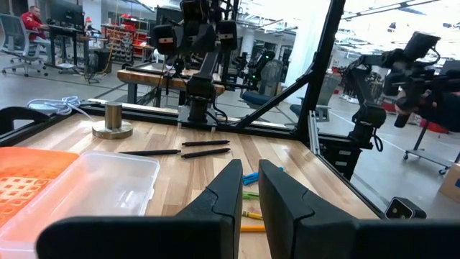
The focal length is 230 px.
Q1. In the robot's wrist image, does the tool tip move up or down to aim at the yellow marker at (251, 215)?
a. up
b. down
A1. b.

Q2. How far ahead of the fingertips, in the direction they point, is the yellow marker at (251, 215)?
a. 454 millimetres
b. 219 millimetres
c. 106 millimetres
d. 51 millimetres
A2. b.

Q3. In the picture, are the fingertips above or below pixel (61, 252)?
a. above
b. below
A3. a.

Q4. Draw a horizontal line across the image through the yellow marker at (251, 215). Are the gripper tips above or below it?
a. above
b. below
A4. a.

